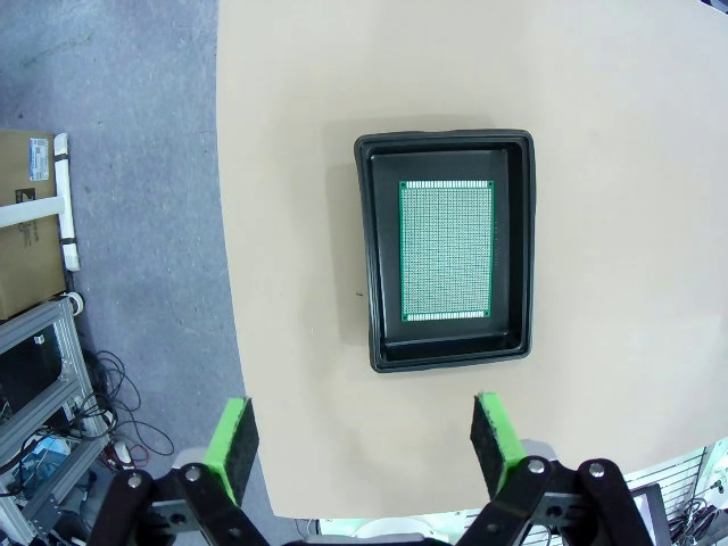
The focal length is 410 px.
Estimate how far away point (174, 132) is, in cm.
112.6
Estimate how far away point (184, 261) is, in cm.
123.5
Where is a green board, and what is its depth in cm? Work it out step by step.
Position in the image: (446, 215)
Edges: (446, 181), (448, 319)
Apparent size = √((448 - 446)² + (319 - 181)²) = 138 px
True size ≈ 11.8 cm
Depth = focal length × true size / apparent size = 410 × 11.8 / 138 = 35.1 cm
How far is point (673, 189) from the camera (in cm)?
32.6
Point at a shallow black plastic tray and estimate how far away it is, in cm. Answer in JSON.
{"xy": [494, 154], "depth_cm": 31.5}
